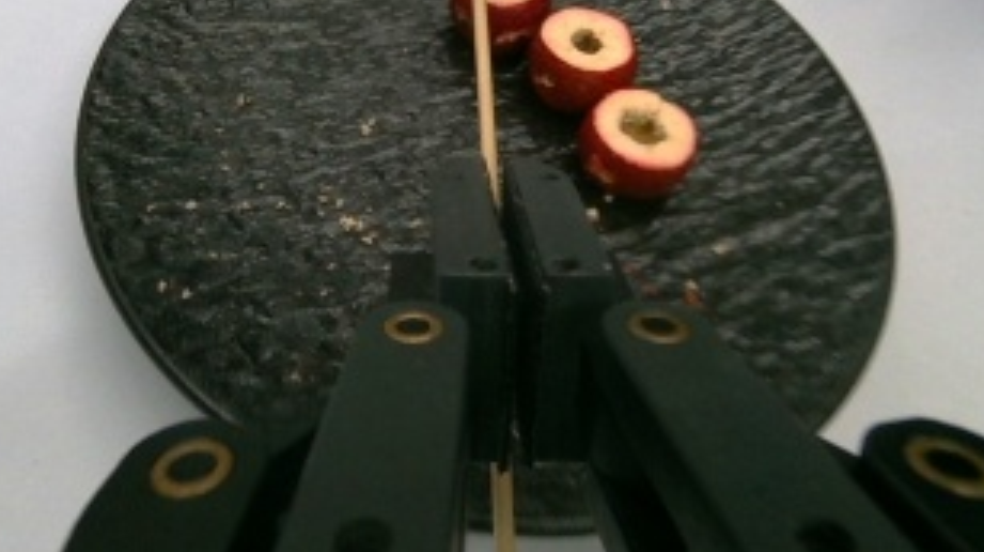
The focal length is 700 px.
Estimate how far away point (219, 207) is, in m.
0.164
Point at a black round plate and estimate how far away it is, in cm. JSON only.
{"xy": [280, 97], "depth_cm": 18.9}
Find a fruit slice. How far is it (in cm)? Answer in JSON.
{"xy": [581, 56], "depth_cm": 19.0}
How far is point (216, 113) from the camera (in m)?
0.180
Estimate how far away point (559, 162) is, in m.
0.192
